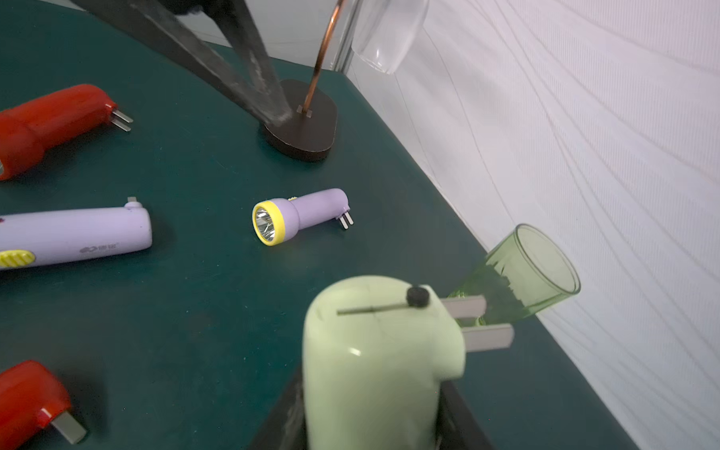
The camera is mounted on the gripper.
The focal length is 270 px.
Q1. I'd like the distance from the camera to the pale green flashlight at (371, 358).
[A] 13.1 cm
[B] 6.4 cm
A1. B

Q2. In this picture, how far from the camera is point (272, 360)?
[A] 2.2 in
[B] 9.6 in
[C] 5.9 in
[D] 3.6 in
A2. B

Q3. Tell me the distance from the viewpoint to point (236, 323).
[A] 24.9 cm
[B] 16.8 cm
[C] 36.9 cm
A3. A

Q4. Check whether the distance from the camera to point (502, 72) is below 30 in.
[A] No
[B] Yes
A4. B

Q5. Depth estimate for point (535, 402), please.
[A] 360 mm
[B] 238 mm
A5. A

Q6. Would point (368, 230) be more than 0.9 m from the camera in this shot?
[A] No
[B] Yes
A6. A

